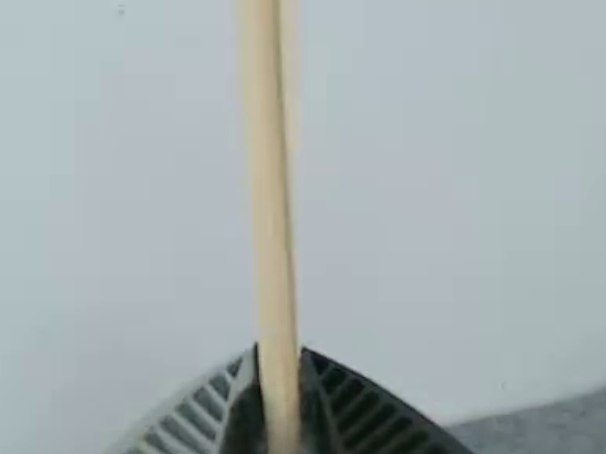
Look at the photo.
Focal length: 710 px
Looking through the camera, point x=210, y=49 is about 16 in away.
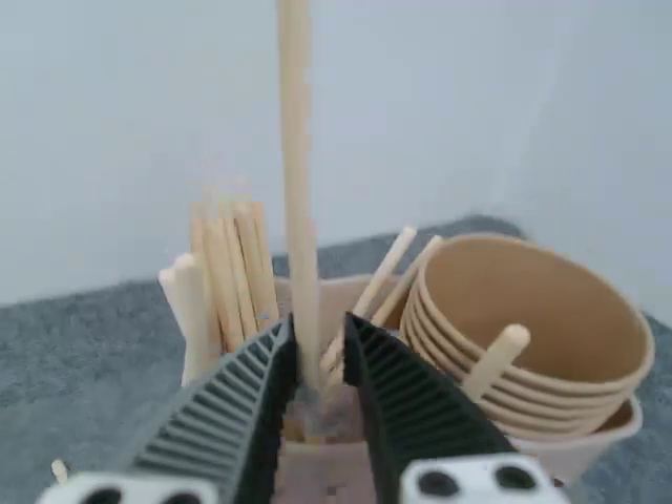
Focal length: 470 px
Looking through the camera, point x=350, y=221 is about 20 in away.
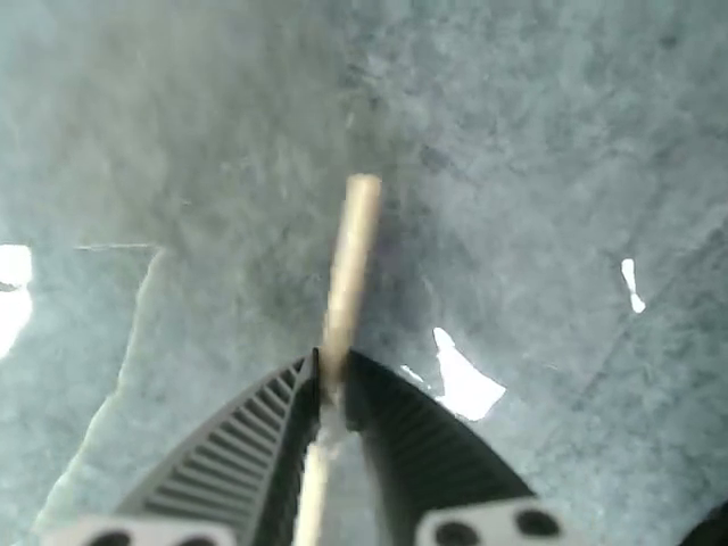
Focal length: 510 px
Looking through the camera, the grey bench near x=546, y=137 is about 4 in away.
